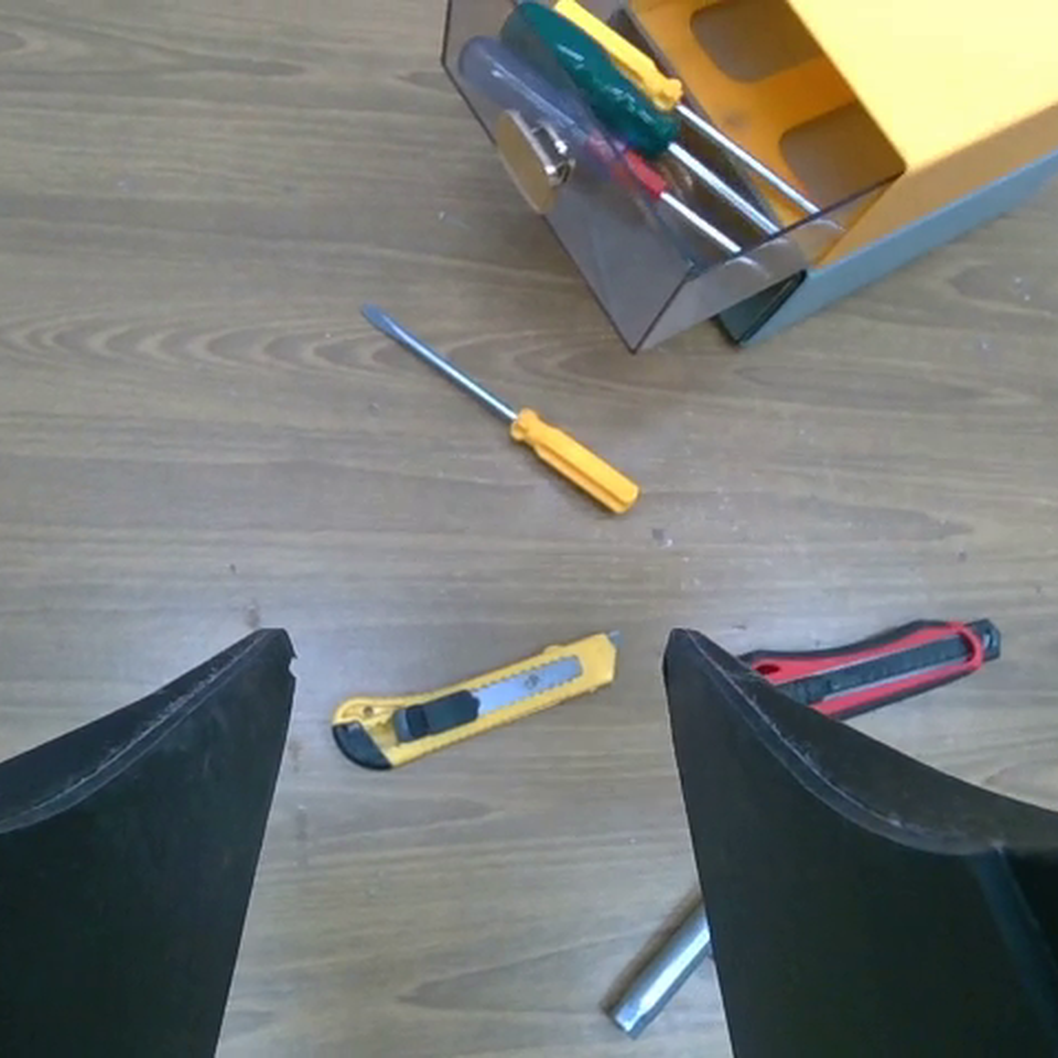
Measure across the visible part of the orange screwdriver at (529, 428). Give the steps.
Physical span ≈ 16.1 cm
Edge pixels: (365, 307), (631, 503)
Span in pixels = sqrt((631 - 365)^2 + (503 - 307)^2) = 330 px
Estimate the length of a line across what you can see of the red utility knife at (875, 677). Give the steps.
Physical span ≈ 3.1 cm
Edge pixels: (868, 639), (880, 704)
Span in pixels = sqrt((880 - 868)^2 + (704 - 639)^2) = 66 px
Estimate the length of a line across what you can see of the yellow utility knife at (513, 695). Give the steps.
Physical span ≈ 12.4 cm
Edge pixels: (338, 742), (613, 669)
Span in pixels = sqrt((613 - 338)^2 + (742 - 669)^2) = 285 px
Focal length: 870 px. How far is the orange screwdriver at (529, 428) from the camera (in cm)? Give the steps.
Depth = focal length * physical span / span in pixels = 870 * 16.1 / 330 = 42.4 cm
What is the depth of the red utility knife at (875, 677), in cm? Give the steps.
Depth = focal length * physical span / span in pixels = 870 * 3.1 / 66 = 40.9 cm
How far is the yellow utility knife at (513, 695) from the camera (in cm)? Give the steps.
Depth = focal length * physical span / span in pixels = 870 * 12.4 / 285 = 37.9 cm
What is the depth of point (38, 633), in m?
0.355
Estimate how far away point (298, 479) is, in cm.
39.4
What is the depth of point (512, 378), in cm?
42.8
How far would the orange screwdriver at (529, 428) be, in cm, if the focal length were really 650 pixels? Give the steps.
Depth = focal length * physical span / span in pixels = 650 * 16.1 / 330 = 31.7 cm
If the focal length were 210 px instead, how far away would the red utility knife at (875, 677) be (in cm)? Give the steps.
Depth = focal length * physical span / span in pixels = 210 * 3.1 / 66 = 9.9 cm
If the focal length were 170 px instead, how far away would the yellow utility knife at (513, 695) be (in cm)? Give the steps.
Depth = focal length * physical span / span in pixels = 170 * 12.4 / 285 = 7.4 cm
